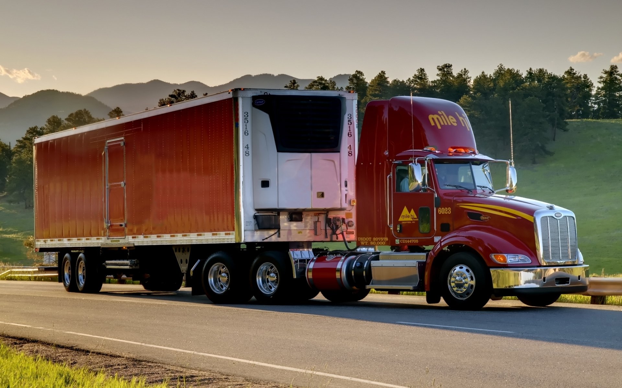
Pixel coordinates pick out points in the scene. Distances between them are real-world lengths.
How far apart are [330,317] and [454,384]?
21.6ft

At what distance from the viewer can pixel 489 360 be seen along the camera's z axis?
9.52 metres

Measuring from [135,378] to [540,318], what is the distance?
7636 millimetres

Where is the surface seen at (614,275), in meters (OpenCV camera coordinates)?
(9.49, 2.56, 26.84)

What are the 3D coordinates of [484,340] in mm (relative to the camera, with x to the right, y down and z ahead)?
(2250, 1898, 11109)

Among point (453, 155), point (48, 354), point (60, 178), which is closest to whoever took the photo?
point (48, 354)

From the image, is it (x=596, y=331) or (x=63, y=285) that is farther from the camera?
(x=63, y=285)

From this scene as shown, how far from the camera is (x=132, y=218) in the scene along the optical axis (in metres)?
21.5

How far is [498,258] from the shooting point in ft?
48.7

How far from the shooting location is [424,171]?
53.5 ft

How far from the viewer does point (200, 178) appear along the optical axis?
19078mm

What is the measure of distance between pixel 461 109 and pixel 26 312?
9.83 m

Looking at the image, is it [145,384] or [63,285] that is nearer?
[145,384]

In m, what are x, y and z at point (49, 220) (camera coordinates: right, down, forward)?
(-7.94, 0.81, 26.02)

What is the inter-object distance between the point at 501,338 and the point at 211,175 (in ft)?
29.9

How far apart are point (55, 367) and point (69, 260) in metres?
16.2

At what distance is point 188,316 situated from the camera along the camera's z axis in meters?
15.5

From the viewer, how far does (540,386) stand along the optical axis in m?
7.94

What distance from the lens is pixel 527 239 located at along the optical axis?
15016 millimetres

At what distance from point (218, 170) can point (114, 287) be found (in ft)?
36.8

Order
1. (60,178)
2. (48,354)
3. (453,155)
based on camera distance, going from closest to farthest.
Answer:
(48,354) < (453,155) < (60,178)

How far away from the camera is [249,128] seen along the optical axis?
59.2ft

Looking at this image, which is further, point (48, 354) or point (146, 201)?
point (146, 201)
